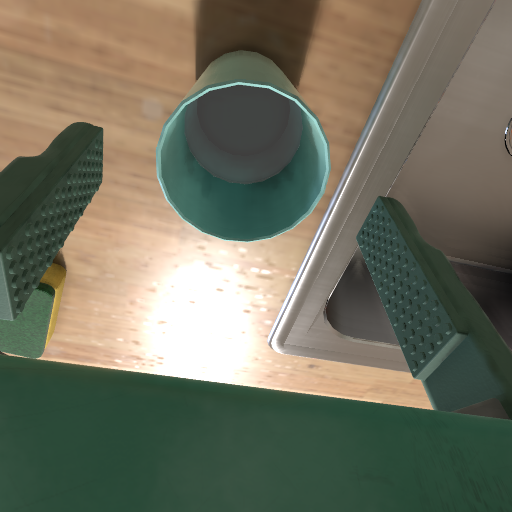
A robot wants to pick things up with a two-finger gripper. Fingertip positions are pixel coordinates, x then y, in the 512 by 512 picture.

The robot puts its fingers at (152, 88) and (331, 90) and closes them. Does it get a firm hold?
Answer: Yes

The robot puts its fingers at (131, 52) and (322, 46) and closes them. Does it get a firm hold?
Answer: No

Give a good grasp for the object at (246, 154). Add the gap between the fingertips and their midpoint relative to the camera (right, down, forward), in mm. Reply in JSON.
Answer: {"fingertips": [[166, 110], [319, 112]], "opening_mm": 90, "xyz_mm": [-7, -86, 219]}

